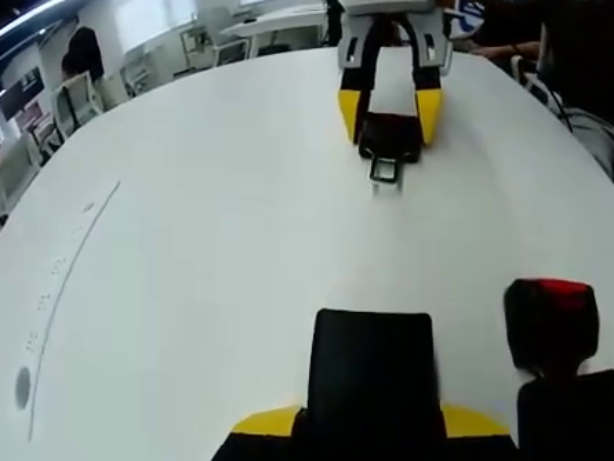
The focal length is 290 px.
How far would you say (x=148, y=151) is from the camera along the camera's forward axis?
1.113ft

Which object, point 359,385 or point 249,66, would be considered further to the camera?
point 249,66

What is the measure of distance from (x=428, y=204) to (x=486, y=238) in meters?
0.046

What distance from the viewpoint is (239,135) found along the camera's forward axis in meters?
0.301

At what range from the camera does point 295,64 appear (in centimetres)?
47.0

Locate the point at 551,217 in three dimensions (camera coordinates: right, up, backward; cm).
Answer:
(18.1, 1.6, -16.3)

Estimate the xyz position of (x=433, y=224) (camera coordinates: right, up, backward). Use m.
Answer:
(0.082, 0.005, -0.177)

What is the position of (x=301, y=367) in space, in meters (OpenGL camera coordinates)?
(-0.005, -0.067, -0.132)

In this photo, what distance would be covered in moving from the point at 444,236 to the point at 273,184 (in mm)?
134

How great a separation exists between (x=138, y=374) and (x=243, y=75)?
50.1cm

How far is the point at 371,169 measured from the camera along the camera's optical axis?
0.210m

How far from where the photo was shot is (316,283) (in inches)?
6.40

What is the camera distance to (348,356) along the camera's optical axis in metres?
0.098

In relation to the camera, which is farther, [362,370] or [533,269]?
[533,269]

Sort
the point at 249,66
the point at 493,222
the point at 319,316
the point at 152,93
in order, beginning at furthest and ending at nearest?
the point at 152,93 > the point at 249,66 > the point at 493,222 > the point at 319,316

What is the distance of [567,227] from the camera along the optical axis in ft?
0.508

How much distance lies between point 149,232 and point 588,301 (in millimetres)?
305

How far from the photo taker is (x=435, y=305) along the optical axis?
0.459 ft

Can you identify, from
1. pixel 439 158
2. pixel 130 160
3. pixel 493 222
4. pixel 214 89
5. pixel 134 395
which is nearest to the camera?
pixel 134 395

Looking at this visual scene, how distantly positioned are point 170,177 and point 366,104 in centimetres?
20.1

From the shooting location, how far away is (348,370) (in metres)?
0.094

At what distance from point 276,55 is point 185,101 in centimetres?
22.9

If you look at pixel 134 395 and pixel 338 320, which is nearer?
pixel 338 320
